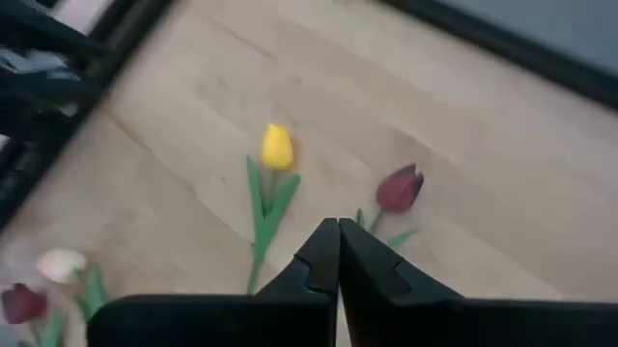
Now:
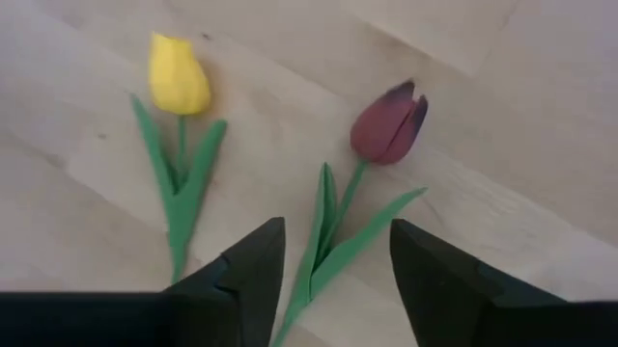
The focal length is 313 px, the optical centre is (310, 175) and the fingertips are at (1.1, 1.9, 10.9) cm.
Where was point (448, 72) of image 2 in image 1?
[440, 160]
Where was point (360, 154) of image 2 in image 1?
[381, 206]
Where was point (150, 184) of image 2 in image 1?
[247, 211]
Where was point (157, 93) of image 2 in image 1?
[266, 156]
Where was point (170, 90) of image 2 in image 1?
[274, 155]
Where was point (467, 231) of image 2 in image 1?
[444, 259]
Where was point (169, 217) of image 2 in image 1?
[256, 233]
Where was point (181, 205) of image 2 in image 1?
[265, 226]
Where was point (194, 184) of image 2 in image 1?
[275, 213]
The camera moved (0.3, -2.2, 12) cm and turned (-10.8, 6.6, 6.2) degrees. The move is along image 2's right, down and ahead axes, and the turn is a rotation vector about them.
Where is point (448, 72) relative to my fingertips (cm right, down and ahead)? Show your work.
Match in image 1: (440, 160)
Lens distortion: small
Without the rotation = (440, 160) rotated by (10.8, -6.6, -6.2) degrees = (397, 89)
Parallax in x = 397 - 448 = -51 px
Pixels from centre = 397 - 310 = 87 px
Depth = (focal length * move right - pixels from centre * move ahead) / parallax = (313 * 0.3 - 87 * 12) / (-51) = (93.9 - 1044) / (-51) = -950.1 / (-51) = 18.6 cm
Right of the camera = (x - centre x) * depth / focal length = (448 - 310) * 18.6 / 313 = 8.2 cm
Down from the camera = (y - centre y) * depth / focal length = (72 - 175) * 18.6 / 313 = -6.1 cm
Offset = (right, down, depth) - fingertips = (8.2, -6.1, 18.6) - (1.1, 1.9, 10.9) = (7.1, -8.0, 7.7) cm
If I closed now, would that point be between the fingertips? no
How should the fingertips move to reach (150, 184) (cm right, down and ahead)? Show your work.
Match in image 1: (247, 211)
Lens distortion: small
Without the rotation = (247, 211) rotated by (10.8, -6.6, -6.2) degrees = (210, 161)
Parallax in x = 210 - 150 = 60 px
Pixels from centre = 210 - 310 = -100 px
Depth = (focal length * move right - pixels from centre * move ahead) / parallax = (313 * 0.3 - (-100) * 12) / 60 = (93.9 - (-1200)) / 60 = 1293.9 / 60 = 21.6 cm
Right of the camera = (x - centre x) * depth / focal length = (150 - 310) * 21.6 / 313 = -11.0 cm
Down from the camera = (y - centre y) * depth / focal length = (184 - 175) * 21.6 / 313 = 0.6 cm
Offset = (right, down, depth) - fingertips = (-11.0, 0.6, 21.6) - (1.1, 1.9, 10.9) = (-12.1, -1.3, 10.7) cm
If I closed now, would that point be between the fingertips? no
